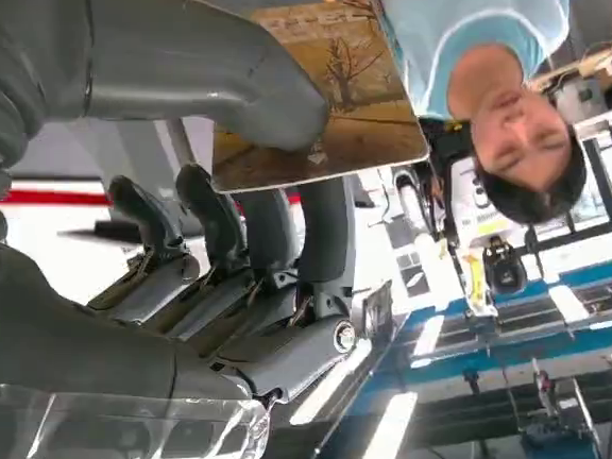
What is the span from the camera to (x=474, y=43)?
766 millimetres

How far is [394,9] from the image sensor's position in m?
0.79

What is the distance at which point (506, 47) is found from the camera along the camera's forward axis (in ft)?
2.51

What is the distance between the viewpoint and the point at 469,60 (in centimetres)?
77.6

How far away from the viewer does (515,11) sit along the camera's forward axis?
73.7cm
